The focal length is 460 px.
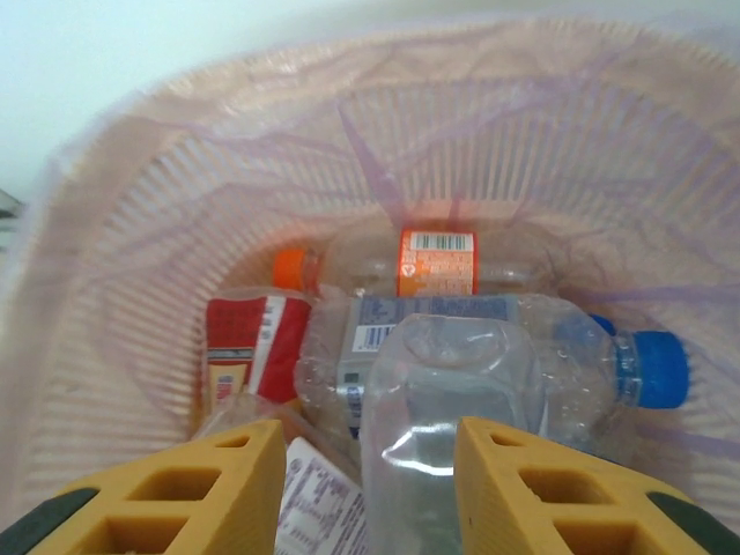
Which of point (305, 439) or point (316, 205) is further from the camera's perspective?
point (316, 205)

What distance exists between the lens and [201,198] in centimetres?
21.0

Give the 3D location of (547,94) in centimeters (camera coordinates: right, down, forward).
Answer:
(7.0, -7.0, 17.5)

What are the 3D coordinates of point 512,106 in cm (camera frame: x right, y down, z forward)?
(5.9, -6.8, 18.4)

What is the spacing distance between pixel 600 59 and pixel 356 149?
0.333ft

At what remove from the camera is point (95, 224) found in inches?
6.70

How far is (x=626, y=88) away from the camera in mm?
161

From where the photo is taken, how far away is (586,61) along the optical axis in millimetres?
160

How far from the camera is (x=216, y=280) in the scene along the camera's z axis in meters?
0.245

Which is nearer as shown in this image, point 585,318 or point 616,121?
point 616,121

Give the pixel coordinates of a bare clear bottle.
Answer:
(434, 405)

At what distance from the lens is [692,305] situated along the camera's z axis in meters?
0.175

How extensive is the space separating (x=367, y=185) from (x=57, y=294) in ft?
0.465

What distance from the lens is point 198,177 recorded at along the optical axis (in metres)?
0.201

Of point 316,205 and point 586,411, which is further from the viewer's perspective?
point 316,205

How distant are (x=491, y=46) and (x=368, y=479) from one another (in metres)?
0.154

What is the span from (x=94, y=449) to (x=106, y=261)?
0.230ft

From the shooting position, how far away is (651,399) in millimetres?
189
